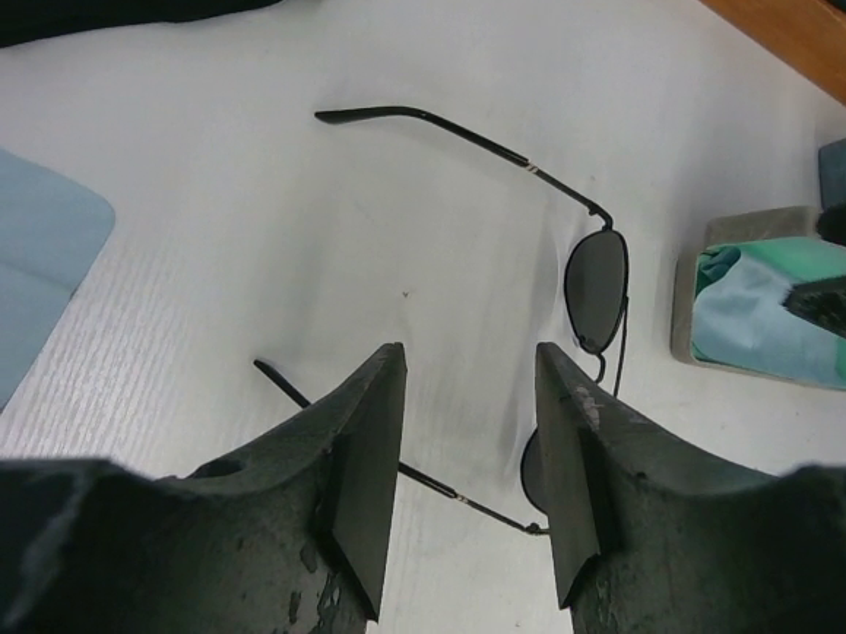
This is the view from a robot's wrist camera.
Given the gripper's current pointing direction, how far ahead of the fingertips is the light blue cloth at pixel <741, 323>? Answer in inches. 4.8in in the pointing direction.
How much do the fingers need to go left or right to get in line with the light blue cloth at pixel <741, 323>? Answer in inches. Roughly 6.5in to the right for the light blue cloth at pixel <741, 323>.
